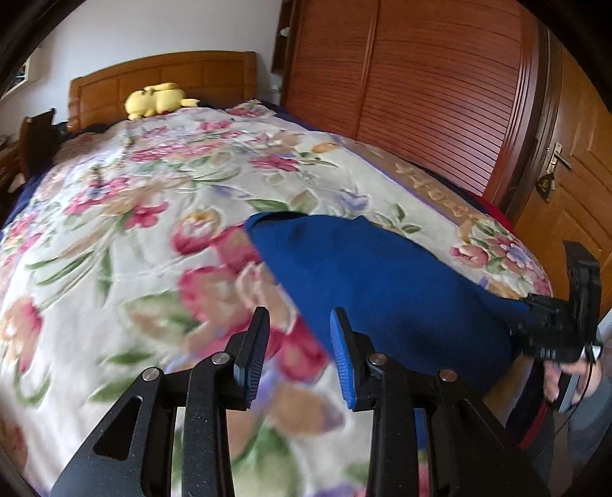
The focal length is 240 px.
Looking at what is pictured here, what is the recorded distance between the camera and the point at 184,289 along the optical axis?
239 millimetres

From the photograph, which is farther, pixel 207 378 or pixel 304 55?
pixel 304 55

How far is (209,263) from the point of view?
0.28 metres

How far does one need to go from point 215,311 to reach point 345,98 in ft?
3.40

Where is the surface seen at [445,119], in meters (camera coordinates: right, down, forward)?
(0.463, -0.435, 0.555)

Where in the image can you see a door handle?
[559, 157]

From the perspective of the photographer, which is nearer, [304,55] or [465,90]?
[465,90]

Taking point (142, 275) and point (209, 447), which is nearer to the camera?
point (209, 447)

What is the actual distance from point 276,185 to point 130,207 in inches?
11.73

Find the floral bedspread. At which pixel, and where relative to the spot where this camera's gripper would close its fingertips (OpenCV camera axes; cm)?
(153,229), offset (-22.9, -7.4, 18.0)

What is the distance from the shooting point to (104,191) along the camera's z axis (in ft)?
1.28

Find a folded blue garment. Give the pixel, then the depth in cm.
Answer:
(383,283), 20.3 cm

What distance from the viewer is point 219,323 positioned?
8.52 inches

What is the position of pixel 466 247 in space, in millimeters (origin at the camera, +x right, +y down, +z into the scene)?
(315, -15, 367)

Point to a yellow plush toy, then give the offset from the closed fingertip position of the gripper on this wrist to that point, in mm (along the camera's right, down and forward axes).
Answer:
[157, 99], offset (-766, -860, 735)

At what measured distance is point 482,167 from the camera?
51.1 cm

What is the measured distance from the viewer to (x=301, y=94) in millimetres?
1102

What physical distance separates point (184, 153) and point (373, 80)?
76.1 centimetres

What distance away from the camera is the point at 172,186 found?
1.373ft

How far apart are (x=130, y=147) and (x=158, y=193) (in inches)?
20.83

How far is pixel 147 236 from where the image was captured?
29.8 cm
